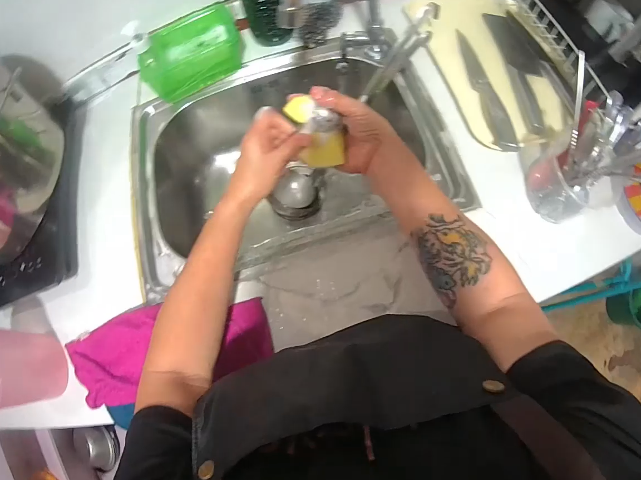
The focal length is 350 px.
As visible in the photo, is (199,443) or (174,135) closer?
(199,443)

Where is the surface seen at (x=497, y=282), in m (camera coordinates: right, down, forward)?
(0.163, 0.039, 0.287)

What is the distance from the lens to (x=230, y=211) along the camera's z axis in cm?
36.2

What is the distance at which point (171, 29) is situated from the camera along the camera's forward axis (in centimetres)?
44.7

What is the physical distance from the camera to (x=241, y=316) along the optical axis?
0.403m

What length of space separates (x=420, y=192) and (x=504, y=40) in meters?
0.402

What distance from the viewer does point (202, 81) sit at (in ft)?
1.602

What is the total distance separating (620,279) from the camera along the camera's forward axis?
0.540 m

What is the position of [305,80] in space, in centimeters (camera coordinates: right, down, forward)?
(-3.0, -27.5, 54.9)

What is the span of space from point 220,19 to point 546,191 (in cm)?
56.2

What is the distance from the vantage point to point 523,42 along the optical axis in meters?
0.463

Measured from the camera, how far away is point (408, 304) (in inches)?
15.61

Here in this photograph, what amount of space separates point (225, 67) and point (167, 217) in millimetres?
276

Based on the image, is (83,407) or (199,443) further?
(83,407)

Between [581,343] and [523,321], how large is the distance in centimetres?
143.9

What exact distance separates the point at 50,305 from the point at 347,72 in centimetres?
63.5

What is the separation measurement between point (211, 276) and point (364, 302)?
17.8 cm

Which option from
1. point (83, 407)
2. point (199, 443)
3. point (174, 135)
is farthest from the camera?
point (174, 135)

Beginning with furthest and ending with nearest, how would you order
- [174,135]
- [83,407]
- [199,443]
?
[174,135], [83,407], [199,443]

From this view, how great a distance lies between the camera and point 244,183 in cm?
36.3

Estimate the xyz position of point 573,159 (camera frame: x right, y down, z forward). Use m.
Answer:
(0.308, -0.104, 0.332)

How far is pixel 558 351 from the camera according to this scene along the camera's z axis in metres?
0.200
